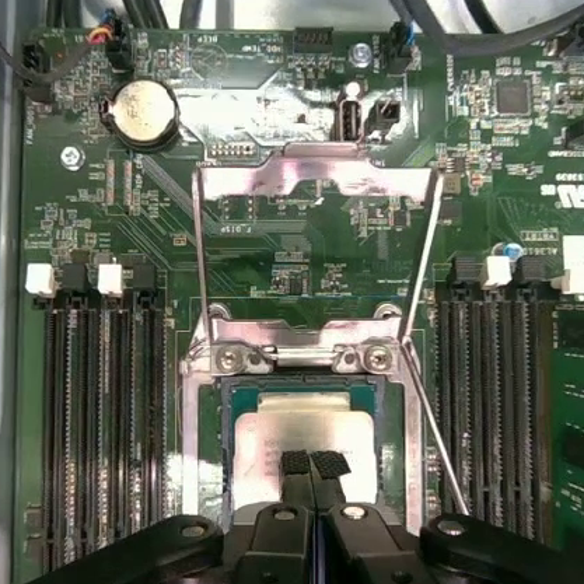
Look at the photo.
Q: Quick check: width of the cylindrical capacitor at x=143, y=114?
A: 23 mm
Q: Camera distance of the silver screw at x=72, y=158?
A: 179 mm
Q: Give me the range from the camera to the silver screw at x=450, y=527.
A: 105 mm
